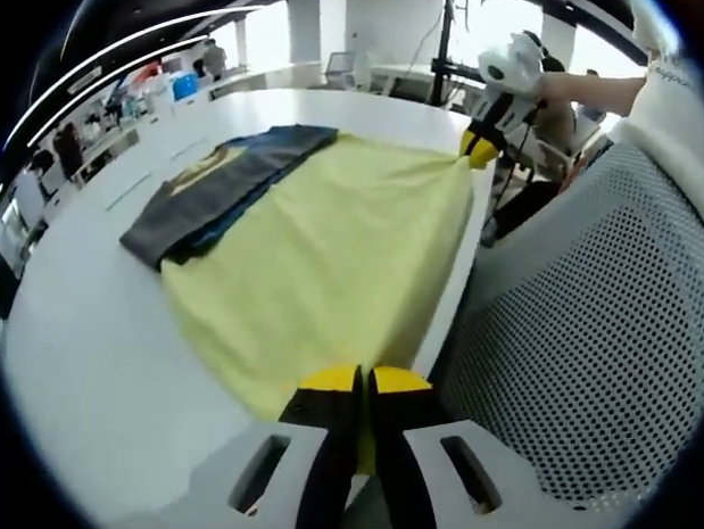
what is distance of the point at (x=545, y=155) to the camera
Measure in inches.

Close to 41.2in.

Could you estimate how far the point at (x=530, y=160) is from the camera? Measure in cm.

About 117.9cm from the camera.

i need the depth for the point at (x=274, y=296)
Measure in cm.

About 16.7cm from the camera.

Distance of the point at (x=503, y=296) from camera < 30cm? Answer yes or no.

Yes.

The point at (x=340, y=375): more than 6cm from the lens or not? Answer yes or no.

Yes.

